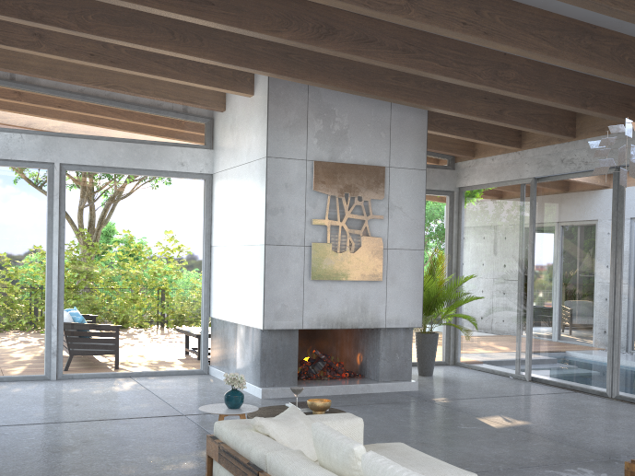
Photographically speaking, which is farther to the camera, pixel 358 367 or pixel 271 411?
pixel 358 367

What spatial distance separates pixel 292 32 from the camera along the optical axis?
732 cm

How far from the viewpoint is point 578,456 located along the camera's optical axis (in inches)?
255

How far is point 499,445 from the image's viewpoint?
684 cm

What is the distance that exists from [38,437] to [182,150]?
4.92 metres

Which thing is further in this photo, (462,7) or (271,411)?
(462,7)

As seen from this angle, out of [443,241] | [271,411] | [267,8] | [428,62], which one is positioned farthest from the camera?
[443,241]

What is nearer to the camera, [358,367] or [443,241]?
[358,367]

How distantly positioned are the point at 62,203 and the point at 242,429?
6.29 metres

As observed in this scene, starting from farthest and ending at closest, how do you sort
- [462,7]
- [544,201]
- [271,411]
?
1. [544,201]
2. [462,7]
3. [271,411]

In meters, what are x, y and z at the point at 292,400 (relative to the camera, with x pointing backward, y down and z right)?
(-8.97, 1.79, -0.28)

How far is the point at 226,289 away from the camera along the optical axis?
10330mm

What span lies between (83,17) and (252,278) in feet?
10.9

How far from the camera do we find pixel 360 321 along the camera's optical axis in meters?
9.52

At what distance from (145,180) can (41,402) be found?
3.35 metres

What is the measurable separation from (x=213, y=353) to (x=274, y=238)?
249 cm

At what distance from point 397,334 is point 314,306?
48.2 inches

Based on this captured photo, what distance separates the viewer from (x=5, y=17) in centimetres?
752

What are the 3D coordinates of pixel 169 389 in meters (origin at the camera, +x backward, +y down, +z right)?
(-9.53, 1.78, -1.73)

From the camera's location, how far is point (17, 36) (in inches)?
337

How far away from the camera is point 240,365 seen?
32.2 feet

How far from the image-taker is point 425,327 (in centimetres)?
1124

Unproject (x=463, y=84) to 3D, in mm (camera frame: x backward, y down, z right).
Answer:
(-8133, -1519, 1442)
